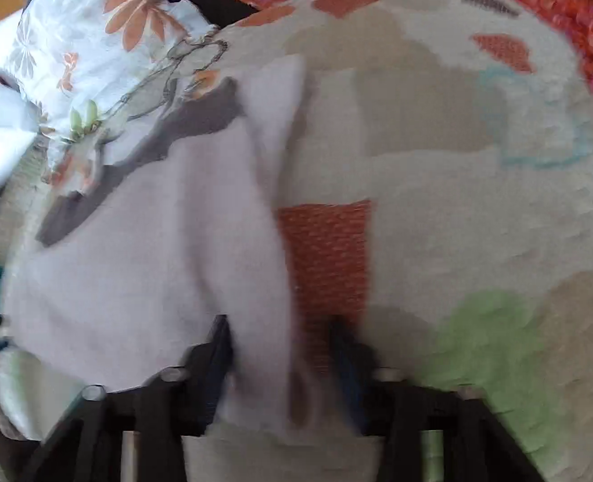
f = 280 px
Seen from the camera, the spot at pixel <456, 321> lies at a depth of 4.0 inches.
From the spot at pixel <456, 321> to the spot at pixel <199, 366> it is 4.1 inches.
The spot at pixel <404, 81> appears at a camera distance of 6.4 inches.
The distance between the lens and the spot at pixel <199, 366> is 3.1 inches.
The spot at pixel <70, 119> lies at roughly 13.7 inches from the camera.
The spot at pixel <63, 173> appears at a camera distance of 14.6 inches.
